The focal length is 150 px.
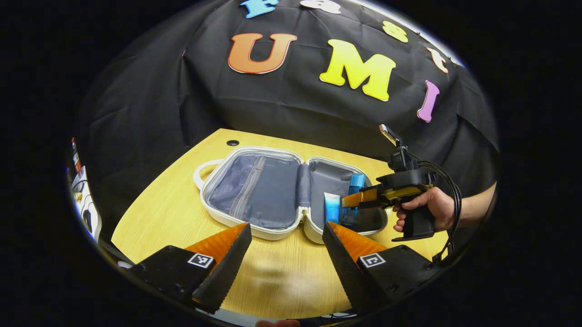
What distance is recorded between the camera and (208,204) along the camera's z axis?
22.9 centimetres

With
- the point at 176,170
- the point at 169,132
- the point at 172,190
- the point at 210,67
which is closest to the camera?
the point at 172,190

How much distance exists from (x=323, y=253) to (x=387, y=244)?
19.8 cm

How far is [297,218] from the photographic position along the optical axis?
239mm

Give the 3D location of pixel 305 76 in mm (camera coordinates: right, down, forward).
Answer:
(65, -434, 507)

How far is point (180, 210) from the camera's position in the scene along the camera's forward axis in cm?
24.6

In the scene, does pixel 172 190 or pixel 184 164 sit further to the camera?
pixel 184 164

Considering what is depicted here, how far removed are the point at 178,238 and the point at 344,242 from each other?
0.297m

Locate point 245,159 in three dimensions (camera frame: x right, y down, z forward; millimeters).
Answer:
(-126, -22, 394)

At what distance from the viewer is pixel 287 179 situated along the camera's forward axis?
0.362 m

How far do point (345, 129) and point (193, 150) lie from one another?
662mm

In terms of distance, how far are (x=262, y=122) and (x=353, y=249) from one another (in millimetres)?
655

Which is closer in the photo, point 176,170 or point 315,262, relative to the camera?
point 315,262

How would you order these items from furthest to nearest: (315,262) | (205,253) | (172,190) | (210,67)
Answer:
(210,67) > (172,190) > (315,262) > (205,253)

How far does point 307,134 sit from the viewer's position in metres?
0.664

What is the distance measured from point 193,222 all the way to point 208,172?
0.592ft

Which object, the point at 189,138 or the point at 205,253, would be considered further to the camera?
the point at 189,138

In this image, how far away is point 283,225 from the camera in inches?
9.29

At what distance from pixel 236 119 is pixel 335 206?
602 millimetres

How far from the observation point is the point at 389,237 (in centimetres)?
28.9

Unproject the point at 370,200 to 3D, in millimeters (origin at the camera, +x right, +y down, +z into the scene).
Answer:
(161, 80, 252)

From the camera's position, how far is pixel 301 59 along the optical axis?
463 millimetres

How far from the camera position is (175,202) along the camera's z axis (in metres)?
0.258
